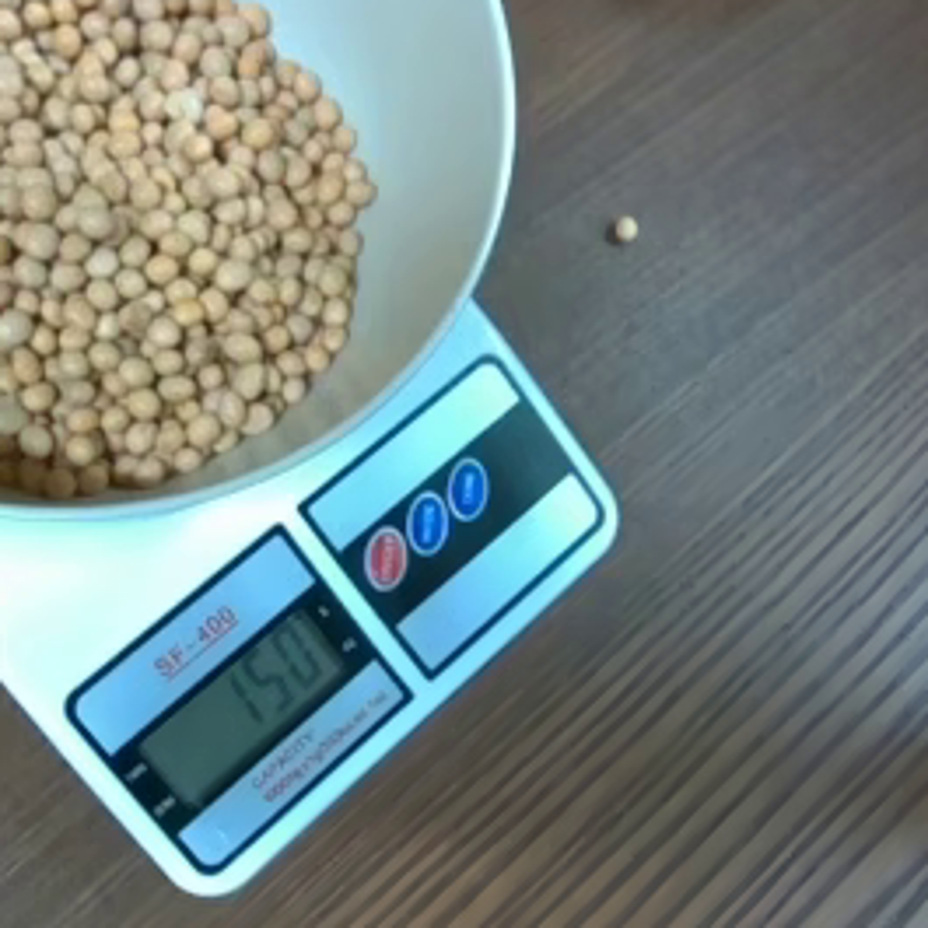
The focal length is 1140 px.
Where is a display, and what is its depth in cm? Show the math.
Location: (278, 681)
Edge pixels: (165, 778), (324, 642)
Size in pixels = √((324 − 165)² + (778 − 642)²) = 209 px
Real size ≈ 5.0 cm
Distance = focal length × real size ÷ size in pixels = 1140 × 5.0 ÷ 209 = 27.3 cm
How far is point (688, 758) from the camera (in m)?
0.318
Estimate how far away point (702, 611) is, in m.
0.324
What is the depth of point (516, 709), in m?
0.308
